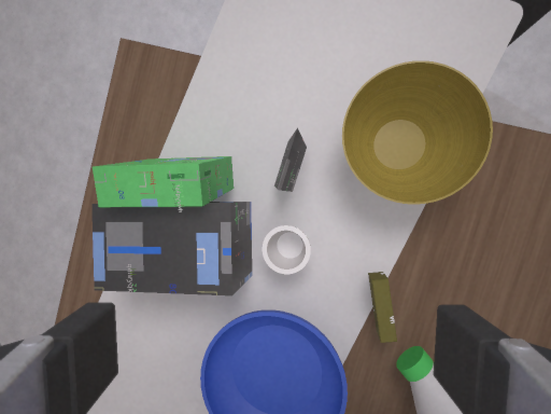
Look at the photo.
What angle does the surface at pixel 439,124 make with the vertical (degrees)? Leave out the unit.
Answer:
38
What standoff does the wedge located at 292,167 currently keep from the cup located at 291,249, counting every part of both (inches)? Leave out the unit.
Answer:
1.3
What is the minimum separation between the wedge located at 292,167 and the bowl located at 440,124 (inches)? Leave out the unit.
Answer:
1.3
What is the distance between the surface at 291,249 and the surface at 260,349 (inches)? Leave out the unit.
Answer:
4.6
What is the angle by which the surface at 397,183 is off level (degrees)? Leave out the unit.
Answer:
54
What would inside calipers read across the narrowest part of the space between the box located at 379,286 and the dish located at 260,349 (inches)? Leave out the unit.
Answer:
1.6
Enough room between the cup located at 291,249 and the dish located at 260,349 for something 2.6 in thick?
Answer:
no
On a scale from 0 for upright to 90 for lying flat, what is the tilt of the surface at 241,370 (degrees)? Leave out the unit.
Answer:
90
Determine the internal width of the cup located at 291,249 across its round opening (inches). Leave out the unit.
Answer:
1.5
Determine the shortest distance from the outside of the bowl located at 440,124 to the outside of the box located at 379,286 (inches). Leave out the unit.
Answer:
2.9
